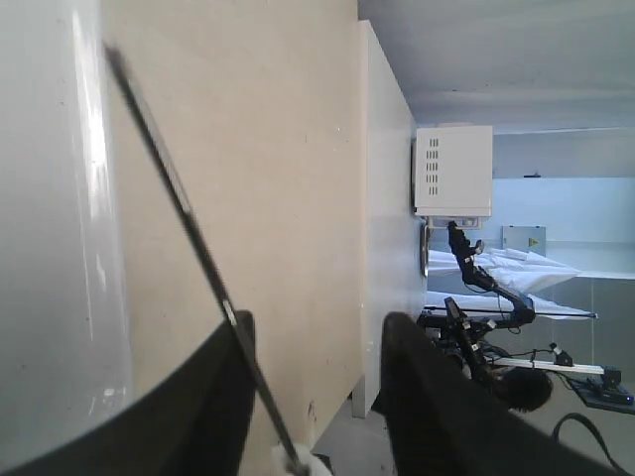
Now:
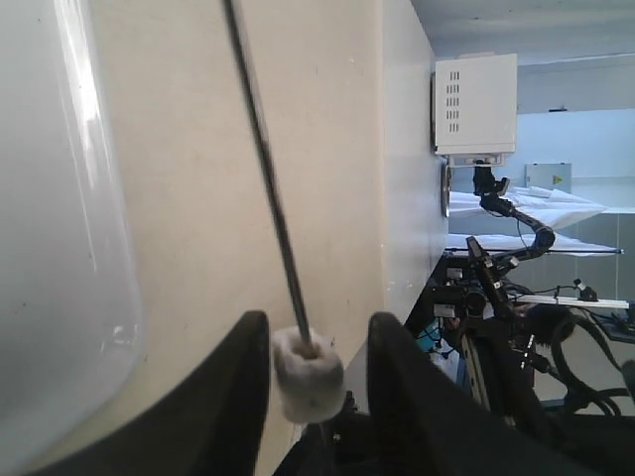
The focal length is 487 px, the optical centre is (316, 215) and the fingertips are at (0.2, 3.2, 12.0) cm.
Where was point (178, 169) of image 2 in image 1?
[175, 233]
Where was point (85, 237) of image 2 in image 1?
[85, 300]
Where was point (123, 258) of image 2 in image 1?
[118, 318]
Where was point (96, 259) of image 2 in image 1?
[93, 321]
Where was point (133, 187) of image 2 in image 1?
[133, 252]
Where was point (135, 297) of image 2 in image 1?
[126, 357]
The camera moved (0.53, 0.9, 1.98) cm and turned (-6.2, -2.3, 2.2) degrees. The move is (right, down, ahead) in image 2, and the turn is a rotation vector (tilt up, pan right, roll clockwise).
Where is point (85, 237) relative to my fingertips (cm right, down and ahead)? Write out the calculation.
In image 1: (85, 300)
Lens distortion: small
Without the rotation = (85, 300) rotated by (6.2, 2.3, -2.2) degrees = (114, 254)
Disparity in x = 114 - 85 = 29 px
Pixels from centre = 114 - 316 = -202 px
Depth = (focal length * move right - pixels from centre * move ahead) / disparity = (487 * 0.53 - (-202) * 1.98) / 29 = (258.11 - (-399.96)) / 29 = 658.07 / 29 = 22.7 cm
Right of the camera ~ -10.6 cm
Down from the camera ~ 1.0 cm
Offset = (right, down, depth) - fingertips = (-10.6, 1.0, 22.7) - (0.2, 3.2, 12.0) = (-10.8, -2.2, 10.7) cm
Is that point where the fingertips would close? no
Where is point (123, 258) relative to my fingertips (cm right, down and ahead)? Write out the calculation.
In image 1: (118, 318)
Lens distortion: small
Without the rotation = (118, 318) rotated by (6.2, 2.3, -2.2) degrees = (147, 270)
Disparity in x = 147 - 123 = 24 px
Pixels from centre = 147 - 316 = -169 px
Depth = (focal length * move right - pixels from centre * move ahead) / disparity = (487 * 0.53 - (-169) * 1.98) / 24 = (258.11 - (-334.62)) / 24 = 592.73 / 24 = 24.7 cm
Right of the camera = (x - centre x) * depth / focal length = (123 - 316) * 24.7 / 487 = -9.8 cm
Down from the camera = (y - centre y) * depth / focal length = (258 - 215) * 24.7 / 487 = 2.2 cm
Offset = (right, down, depth) - fingertips = (-9.8, 2.2, 24.7) - (0.2, 3.2, 12.0) = (-10.0, -1.0, 12.7) cm
Is that point where the fingertips would close? no
